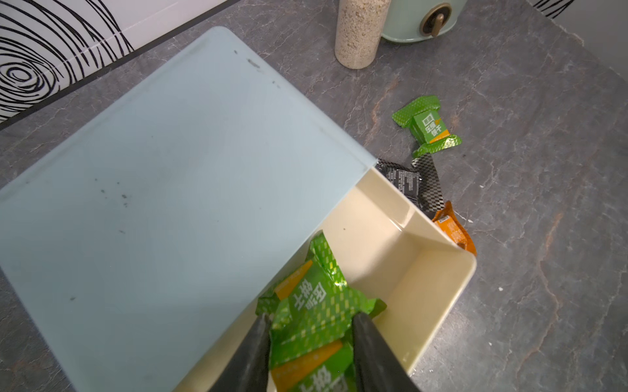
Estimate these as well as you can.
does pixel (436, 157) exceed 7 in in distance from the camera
Yes.

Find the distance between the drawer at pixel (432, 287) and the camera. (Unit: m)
Approximately 0.130 m.

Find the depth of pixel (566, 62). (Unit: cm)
Approximately 33.5 cm.

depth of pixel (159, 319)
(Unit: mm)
Approximately 97 mm.

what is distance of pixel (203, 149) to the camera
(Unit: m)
Approximately 0.117 m.

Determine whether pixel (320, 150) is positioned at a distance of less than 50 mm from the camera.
No.

